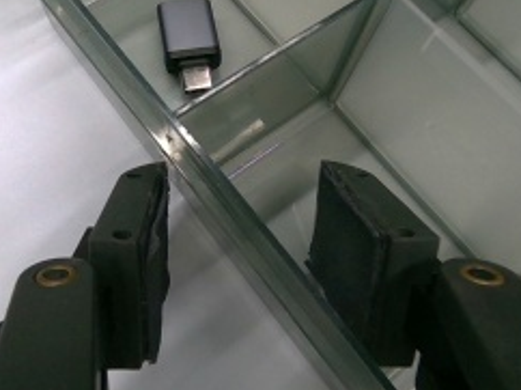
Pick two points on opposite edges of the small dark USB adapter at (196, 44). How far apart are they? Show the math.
Actual span ≈ 1.4 cm
Opposite edges: (165, 49), (218, 41)
Span in pixels = √((218 − 165)² + (49 − 41)²) = 54 px
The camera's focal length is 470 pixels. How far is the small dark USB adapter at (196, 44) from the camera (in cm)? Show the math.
Depth = focal length × actual span / span in pixels = 470 × 1.4 / 54 = 12.2 cm
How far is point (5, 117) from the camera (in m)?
0.120
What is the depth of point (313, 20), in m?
0.111
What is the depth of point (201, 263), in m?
0.109
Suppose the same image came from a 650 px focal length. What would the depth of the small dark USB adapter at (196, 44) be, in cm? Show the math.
Depth = focal length × actual span / span in pixels = 650 × 1.4 / 54 = 16.9 cm
